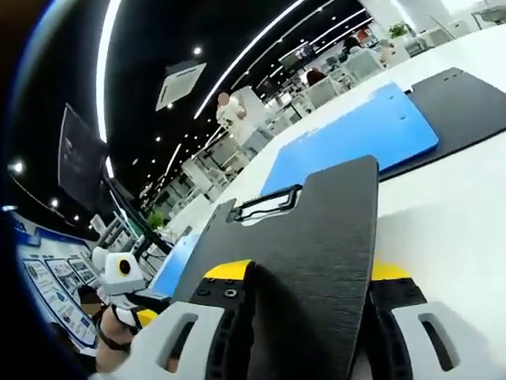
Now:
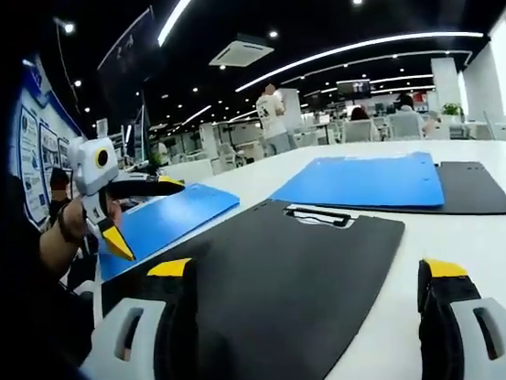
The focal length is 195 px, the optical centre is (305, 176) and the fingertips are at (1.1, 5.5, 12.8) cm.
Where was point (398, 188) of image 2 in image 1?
[380, 142]
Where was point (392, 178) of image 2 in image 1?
[364, 133]
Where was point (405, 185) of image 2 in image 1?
[385, 134]
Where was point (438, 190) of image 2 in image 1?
[425, 125]
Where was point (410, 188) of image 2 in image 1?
[392, 136]
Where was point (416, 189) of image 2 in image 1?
[400, 134]
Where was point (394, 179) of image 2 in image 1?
[368, 133]
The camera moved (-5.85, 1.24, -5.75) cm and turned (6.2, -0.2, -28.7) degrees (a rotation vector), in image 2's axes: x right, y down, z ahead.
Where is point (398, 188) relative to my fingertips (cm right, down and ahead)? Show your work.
In image 1: (380, 142)
Lens distortion: too large to triangulate
Depth by eye ≈ 29.5 cm
Right of the camera ≈ 15.2 cm
Down from the camera ≈ 2.0 cm
From the fingertips = (right, down, depth) − fingertips = (15.2, 2.0, 29.5) − (1.1, 5.5, 12.8) = (14.1, -3.5, 16.7) cm
Would the fingertips close on that exact spot? no
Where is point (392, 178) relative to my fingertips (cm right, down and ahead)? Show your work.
In image 1: (364, 133)
Lens distortion: too large to triangulate
Depth by eye ≈ 33.6 cm
Right of the camera ≈ 15.9 cm
Down from the camera ≈ 0.2 cm
From the fingertips = (right, down, depth) − fingertips = (15.9, 0.2, 33.6) − (1.1, 5.5, 12.8) = (14.8, -5.3, 20.8) cm
Would the fingertips close on that exact spot? no
